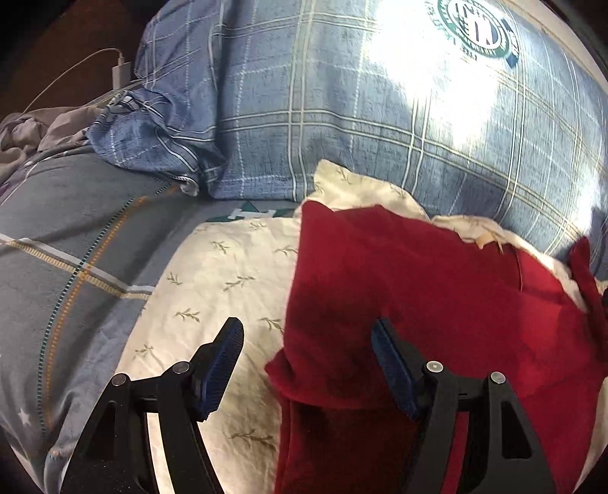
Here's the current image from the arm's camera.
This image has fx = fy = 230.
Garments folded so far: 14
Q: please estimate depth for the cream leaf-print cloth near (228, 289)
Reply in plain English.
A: 17.4 centimeters, roughly.
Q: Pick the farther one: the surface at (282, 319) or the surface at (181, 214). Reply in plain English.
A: The farther one is the surface at (181, 214).
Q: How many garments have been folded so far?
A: 14 garments
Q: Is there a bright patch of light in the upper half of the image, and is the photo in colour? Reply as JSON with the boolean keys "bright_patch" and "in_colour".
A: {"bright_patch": true, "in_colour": true}
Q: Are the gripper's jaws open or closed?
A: Open
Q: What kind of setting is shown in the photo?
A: It looks like a bed or similar soft surface covered with fabrics and bedding.
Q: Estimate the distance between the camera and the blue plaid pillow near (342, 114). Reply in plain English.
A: Around 22.5 centimeters.
